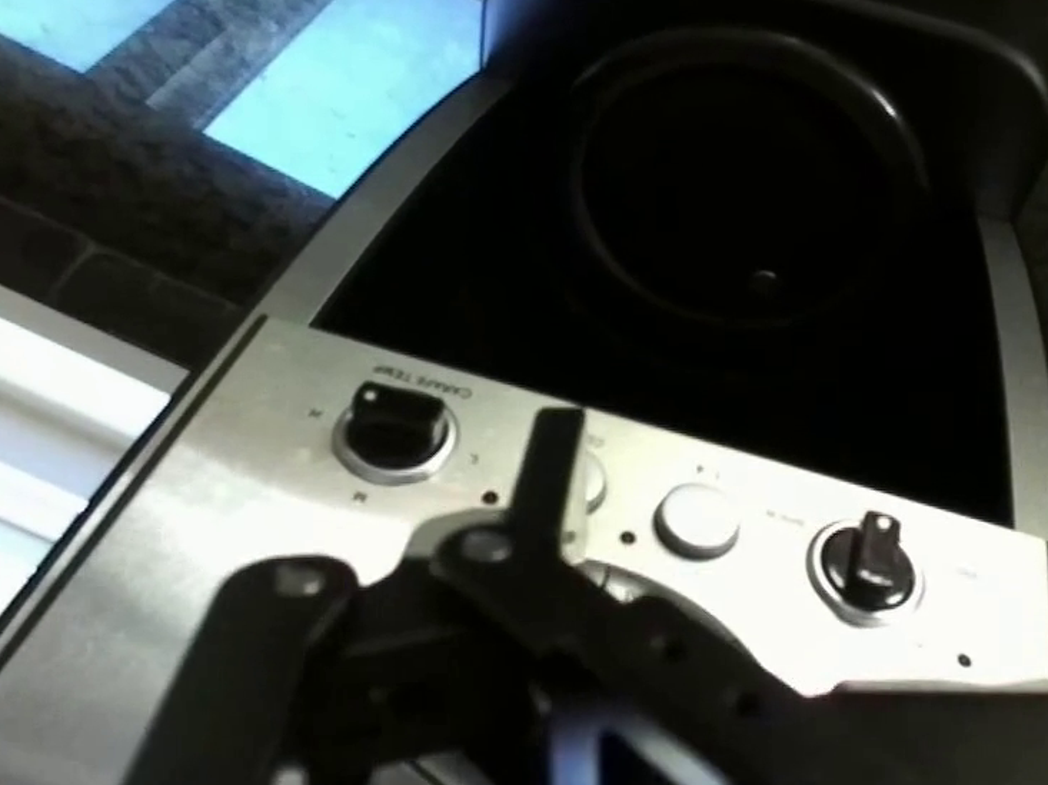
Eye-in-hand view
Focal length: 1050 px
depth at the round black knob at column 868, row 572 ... 167 mm.
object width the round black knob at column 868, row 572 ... 14 mm.
